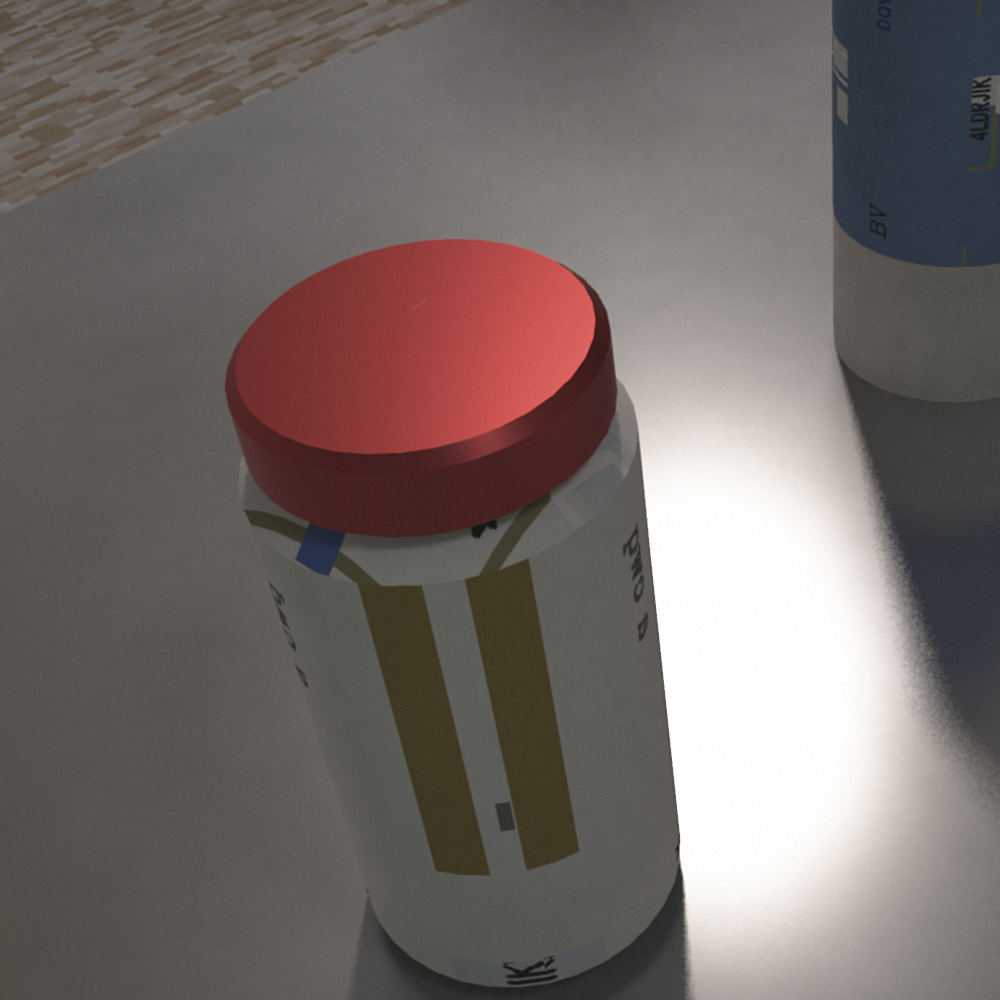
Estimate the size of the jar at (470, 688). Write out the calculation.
Physical size: about 13.2 cm
Endpoints: (408, 243), (512, 986)
Apparent size = sqrt((512 - 408)^2 + (986 - 243)^2) = 750 px
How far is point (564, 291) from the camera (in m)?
0.23
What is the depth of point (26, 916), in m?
0.32
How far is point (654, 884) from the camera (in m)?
0.29
